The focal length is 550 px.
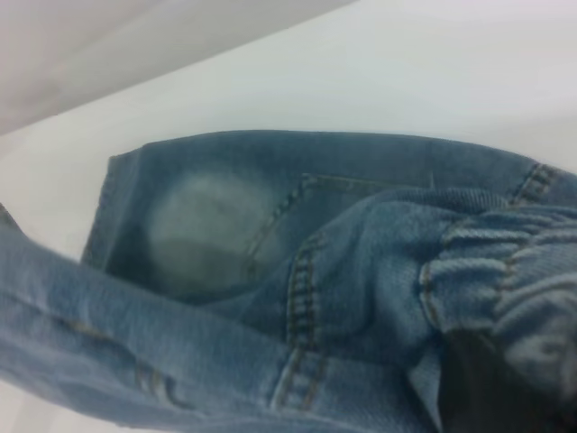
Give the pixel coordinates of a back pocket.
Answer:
[297,216]

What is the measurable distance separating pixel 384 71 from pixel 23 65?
1.776 ft

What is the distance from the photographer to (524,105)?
29.7cm

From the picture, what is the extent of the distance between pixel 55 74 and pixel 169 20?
0.807ft

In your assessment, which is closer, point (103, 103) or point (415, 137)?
point (415, 137)

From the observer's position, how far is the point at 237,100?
48.2 cm

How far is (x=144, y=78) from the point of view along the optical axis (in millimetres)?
693

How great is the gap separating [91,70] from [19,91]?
0.561 ft

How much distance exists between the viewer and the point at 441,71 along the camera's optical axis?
34.2 cm

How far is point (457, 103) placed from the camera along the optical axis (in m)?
0.327

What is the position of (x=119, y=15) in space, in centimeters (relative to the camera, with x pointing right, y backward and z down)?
(-17.1, -57.4, -21.4)

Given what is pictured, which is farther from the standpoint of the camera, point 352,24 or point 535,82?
point 352,24

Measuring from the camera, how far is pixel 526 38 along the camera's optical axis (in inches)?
12.18

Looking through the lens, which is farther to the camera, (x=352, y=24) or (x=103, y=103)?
(x=103, y=103)

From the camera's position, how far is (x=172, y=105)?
21.85 inches

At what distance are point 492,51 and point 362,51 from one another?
0.331 ft

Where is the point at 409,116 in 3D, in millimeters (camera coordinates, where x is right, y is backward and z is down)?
(79, -348, -66)

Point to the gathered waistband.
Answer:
(506, 271)

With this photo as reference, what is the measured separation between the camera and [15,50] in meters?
0.685
